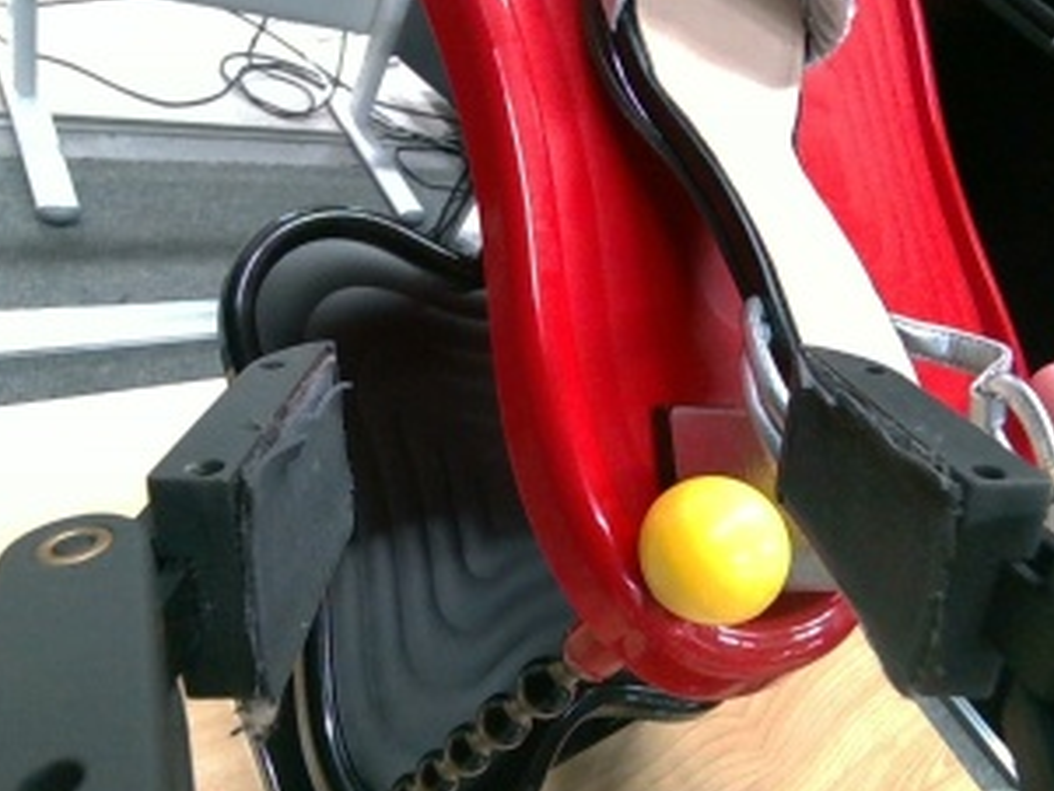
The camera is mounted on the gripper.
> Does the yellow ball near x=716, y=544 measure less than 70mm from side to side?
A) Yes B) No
A
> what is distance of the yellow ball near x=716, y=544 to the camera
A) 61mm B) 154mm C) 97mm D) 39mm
B
